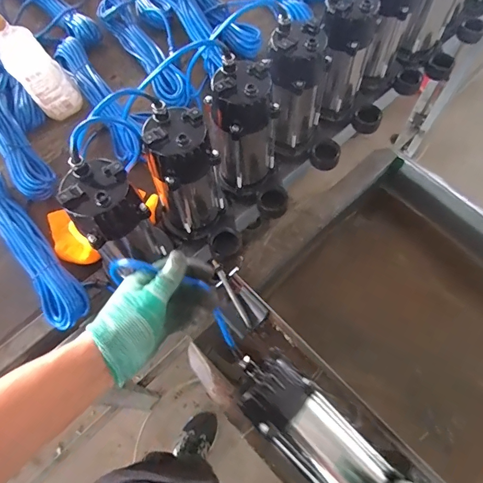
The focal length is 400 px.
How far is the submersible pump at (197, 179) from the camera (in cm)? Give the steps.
Endpoints: (182, 107), (221, 257)
Physical span ~ 23.9 cm
Apparent span = sqrt((221 - 182)**2 + (257 - 107)**2) = 155 px
Distance = focal length * physical span / apparent span = 400 * 23.9 / 155 = 61.7 cm
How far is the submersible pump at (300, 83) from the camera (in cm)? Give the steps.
Endpoints: (308, 21), (318, 169)
Physical span ~ 25.4 cm
Apparent span = sqrt((318 - 308)**2 + (169 - 21)**2) = 148 px
Distance = focal length * physical span / apparent span = 400 * 25.4 / 148 = 68.6 cm
